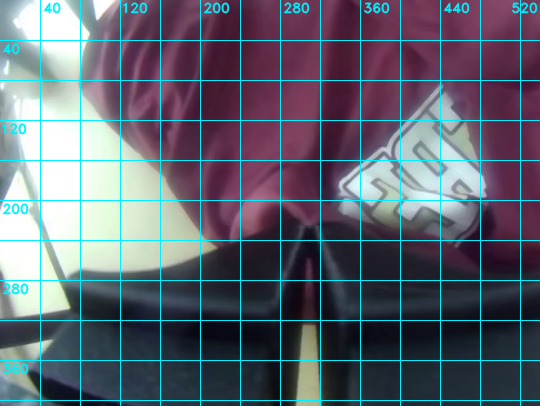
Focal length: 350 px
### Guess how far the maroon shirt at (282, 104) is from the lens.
24.8 centimetres

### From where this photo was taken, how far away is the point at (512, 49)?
17.2 centimetres

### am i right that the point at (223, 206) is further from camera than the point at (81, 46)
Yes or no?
no

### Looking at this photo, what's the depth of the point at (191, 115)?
26.4 centimetres

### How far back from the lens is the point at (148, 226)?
30.5 centimetres

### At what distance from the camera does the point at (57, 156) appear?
37.2 centimetres

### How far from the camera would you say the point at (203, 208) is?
25.4 centimetres

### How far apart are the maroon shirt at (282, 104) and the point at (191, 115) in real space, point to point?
7.3 centimetres

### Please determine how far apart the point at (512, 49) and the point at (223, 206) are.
22.9 centimetres

